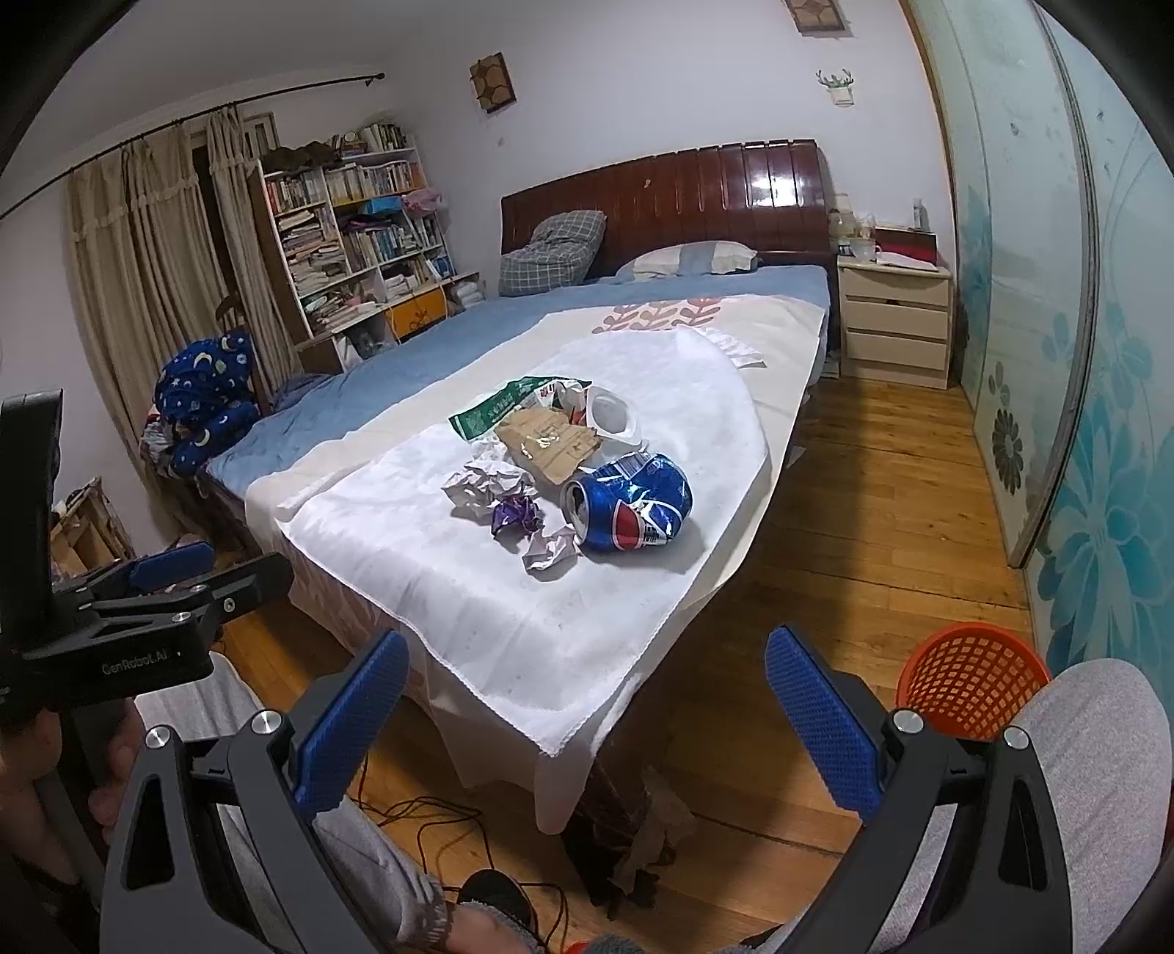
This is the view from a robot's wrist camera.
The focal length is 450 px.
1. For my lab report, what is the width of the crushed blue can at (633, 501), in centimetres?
approximately 10.4 cm
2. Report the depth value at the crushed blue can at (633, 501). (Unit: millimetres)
approximately 364 mm
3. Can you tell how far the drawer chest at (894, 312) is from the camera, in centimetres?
approximately 140.1 cm
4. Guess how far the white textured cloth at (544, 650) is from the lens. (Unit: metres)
approximately 0.305 m
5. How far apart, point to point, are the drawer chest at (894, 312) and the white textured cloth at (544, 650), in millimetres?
approximately 1898 mm
